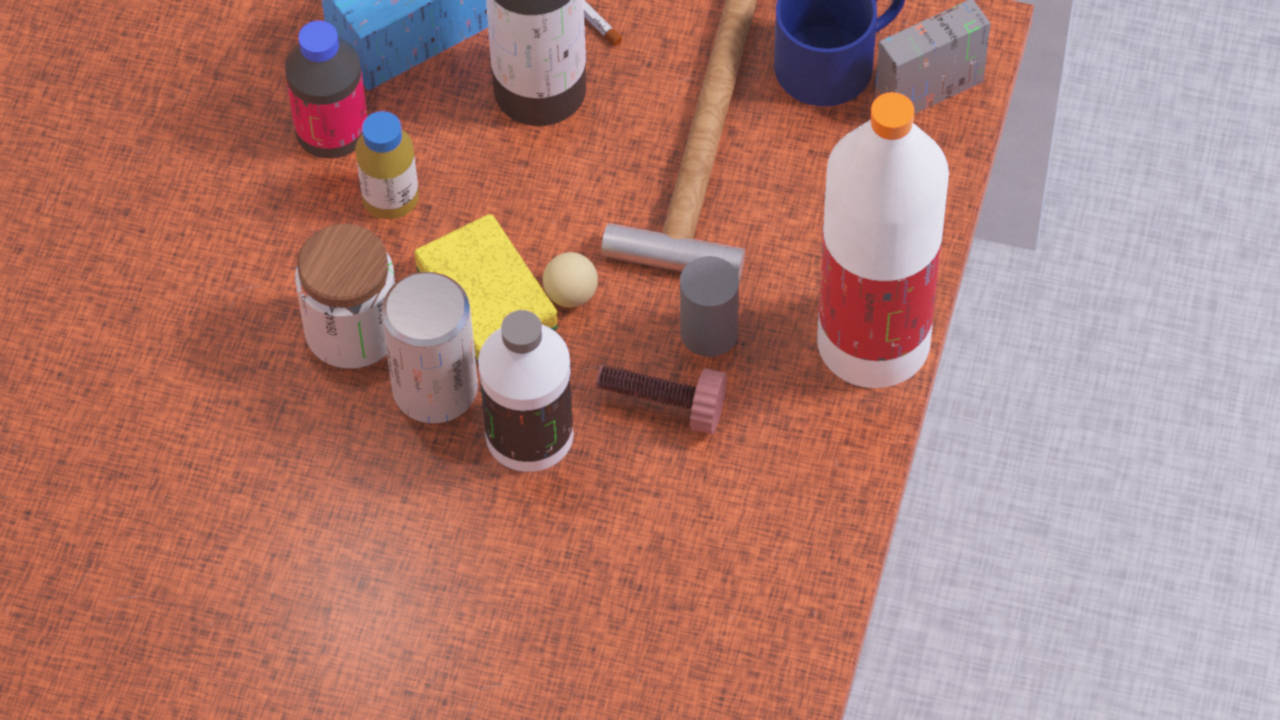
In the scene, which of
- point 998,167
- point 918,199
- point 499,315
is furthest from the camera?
point 998,167

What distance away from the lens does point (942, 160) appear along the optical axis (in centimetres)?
262.1

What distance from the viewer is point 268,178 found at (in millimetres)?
2910

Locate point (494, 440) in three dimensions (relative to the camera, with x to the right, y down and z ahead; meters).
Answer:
(-0.110, 0.061, 2.749)

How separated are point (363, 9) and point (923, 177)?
547 millimetres

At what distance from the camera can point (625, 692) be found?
8.761 feet

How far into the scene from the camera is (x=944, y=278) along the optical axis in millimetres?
2853

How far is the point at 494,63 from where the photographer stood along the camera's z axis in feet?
9.498

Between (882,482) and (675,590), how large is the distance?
0.183m

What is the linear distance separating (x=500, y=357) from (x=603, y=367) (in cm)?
13.5

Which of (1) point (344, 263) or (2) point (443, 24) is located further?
(2) point (443, 24)

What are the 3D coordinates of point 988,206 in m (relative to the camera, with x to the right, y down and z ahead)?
(0.355, -0.156, 3.693)

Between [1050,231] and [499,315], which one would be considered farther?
[1050,231]

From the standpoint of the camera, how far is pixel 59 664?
268.8cm

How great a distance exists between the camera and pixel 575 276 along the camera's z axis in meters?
2.810

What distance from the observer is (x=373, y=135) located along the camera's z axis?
281.4 cm

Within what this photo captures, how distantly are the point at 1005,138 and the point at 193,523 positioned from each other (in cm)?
114.4
